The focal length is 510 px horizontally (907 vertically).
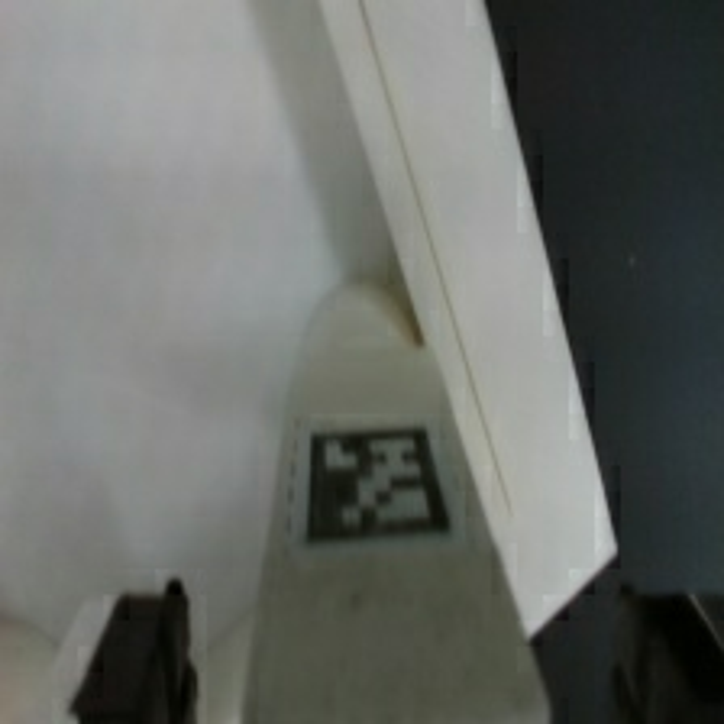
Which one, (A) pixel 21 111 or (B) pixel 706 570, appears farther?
(B) pixel 706 570

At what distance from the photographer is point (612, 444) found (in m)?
0.150

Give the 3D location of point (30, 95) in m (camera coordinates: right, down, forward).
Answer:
(-0.079, -0.034, 0.120)

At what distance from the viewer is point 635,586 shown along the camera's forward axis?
0.160m

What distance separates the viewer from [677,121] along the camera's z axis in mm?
133

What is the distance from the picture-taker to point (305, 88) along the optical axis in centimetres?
12.3

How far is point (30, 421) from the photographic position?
0.135 metres

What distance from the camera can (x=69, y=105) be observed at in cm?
12.1

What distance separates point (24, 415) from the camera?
0.134m

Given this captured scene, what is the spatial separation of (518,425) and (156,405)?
0.092 metres

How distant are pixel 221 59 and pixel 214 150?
0.012 metres

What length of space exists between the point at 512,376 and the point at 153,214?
0.292 ft

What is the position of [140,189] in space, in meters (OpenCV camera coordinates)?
(-0.055, -0.023, 0.125)

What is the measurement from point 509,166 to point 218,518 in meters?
0.093

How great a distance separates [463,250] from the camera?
10.7 cm

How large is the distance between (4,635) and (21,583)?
0.037 feet

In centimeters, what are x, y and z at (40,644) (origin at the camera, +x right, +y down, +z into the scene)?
(-9.4, 4.7, 14.7)

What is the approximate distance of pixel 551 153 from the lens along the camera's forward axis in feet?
0.434

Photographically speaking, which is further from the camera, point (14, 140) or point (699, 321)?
point (699, 321)
